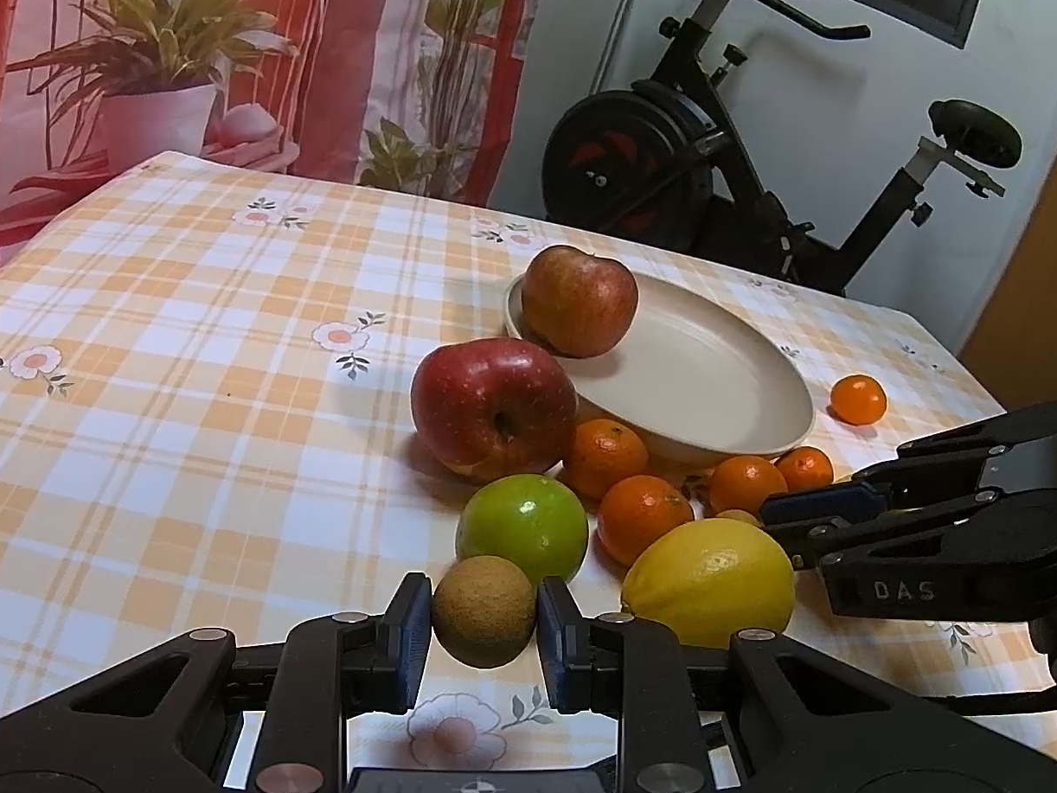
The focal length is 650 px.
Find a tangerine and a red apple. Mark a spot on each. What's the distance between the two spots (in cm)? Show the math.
Tangerine: pixel (639, 508), depth ~ 24.4 cm
Red apple: pixel (490, 403), depth ~ 24.8 cm
Difference in the image plane ~ 7.0 cm
Depth difference = 24.8 - 24.4 = 0.4 cm
Total distance = sqrt(difference in the image plane**2 + depth difference**2) = sqrt(7.0**2 + 0.4**2) = 7.0 cm
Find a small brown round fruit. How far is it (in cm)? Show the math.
Position in the image: (485, 598)
Opposite edges: (483, 556), (483, 668)
Size in the image = 668 - 556 = 112 px
Real size ~ 2.6 cm
Distance = focal length * real size / size in the image = 650 * 2.6 / 112 = 15.1 cm
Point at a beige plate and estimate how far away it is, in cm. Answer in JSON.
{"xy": [692, 376], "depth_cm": 39.0}
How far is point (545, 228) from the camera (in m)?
0.560
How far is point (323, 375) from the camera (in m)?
0.315
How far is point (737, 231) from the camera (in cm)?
128.8
